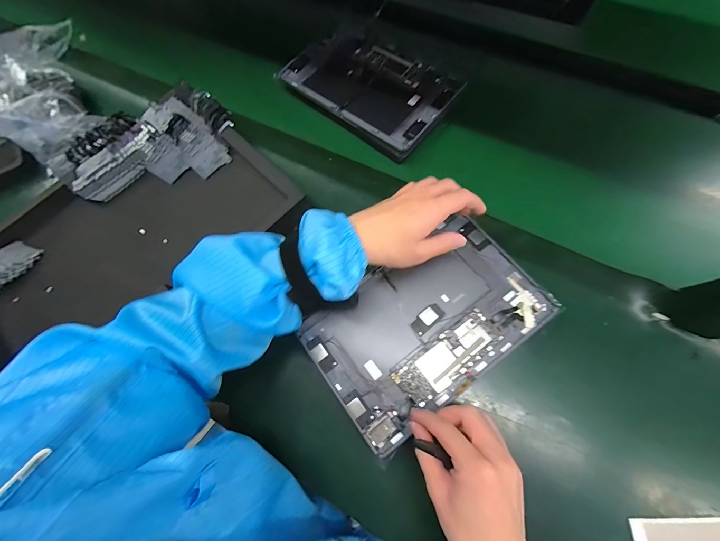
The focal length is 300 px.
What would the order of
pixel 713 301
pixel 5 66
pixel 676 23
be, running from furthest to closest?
pixel 676 23, pixel 5 66, pixel 713 301

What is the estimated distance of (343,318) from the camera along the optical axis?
0.361 metres

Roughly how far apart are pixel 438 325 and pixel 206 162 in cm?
39.1

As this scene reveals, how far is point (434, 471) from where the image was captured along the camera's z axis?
0.265m

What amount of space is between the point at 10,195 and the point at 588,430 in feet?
2.913

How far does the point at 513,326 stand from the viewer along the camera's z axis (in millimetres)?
337

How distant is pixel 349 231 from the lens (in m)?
0.262

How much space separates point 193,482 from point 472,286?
0.315 meters

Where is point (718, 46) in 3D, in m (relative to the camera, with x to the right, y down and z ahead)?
(0.630, -0.394, 0.533)

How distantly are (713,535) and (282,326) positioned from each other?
0.586m

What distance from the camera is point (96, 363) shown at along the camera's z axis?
0.225 metres

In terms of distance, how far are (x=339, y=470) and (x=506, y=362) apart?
0.236 m

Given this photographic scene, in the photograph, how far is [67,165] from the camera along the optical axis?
17.50 inches

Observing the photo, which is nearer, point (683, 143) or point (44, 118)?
point (44, 118)

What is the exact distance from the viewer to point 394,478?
0.344m

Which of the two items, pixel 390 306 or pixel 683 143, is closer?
pixel 390 306

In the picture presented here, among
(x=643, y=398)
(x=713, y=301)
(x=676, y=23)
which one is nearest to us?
(x=713, y=301)

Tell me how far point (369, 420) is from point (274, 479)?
105 millimetres

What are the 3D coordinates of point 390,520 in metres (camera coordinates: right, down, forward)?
(0.033, 0.271, 0.330)

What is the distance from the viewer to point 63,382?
209 mm

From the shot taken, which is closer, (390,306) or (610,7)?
(390,306)

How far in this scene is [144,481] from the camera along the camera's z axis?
0.589ft

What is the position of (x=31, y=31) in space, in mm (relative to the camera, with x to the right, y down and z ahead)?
(-596, -433, 551)
